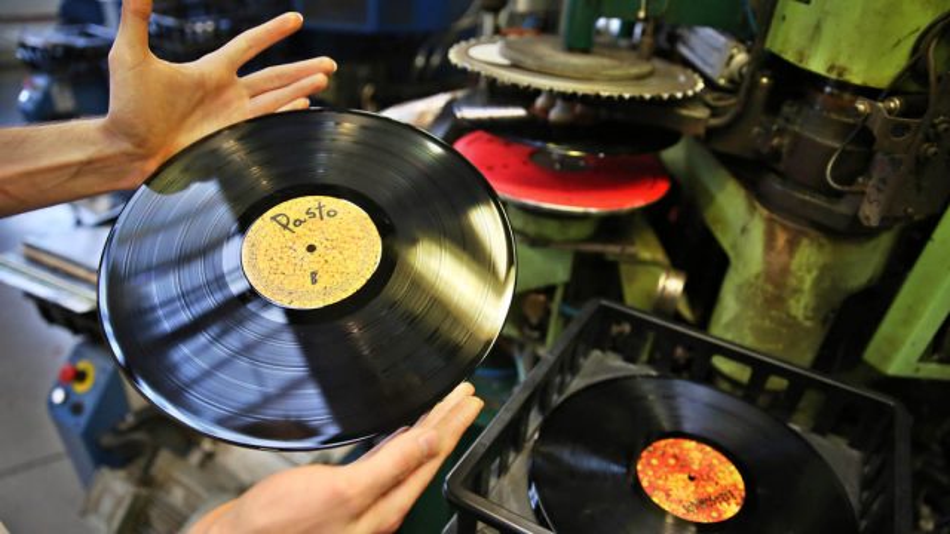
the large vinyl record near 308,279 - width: 335mm
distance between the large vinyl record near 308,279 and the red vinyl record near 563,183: 406mm
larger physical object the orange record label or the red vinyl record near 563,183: the red vinyl record
